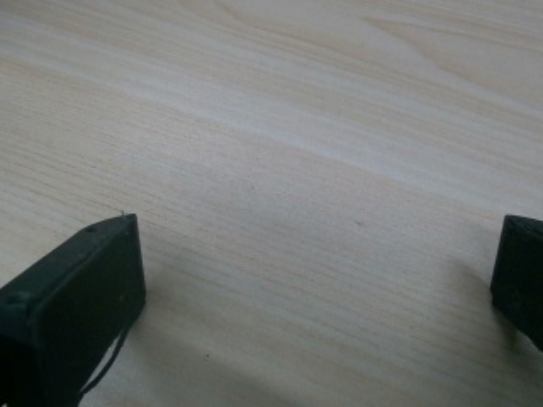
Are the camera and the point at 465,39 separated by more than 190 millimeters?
no
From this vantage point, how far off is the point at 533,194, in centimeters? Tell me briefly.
The z-distance from the camera to the point at 533,194 is 10.9 centimeters.
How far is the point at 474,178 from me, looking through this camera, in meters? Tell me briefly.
The camera is separated from the point at 474,178 by 0.112 meters.
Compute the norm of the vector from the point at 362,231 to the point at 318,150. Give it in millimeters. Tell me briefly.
Measured point to point, the point at 362,231 and the point at 318,150 are 31 millimeters apart.
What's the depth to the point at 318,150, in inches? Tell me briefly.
Relative to the camera, the point at 318,150 sits at a depth of 4.7 inches.
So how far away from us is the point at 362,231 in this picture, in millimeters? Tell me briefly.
Seen from the camera, the point at 362,231 lies at a depth of 106 millimeters.
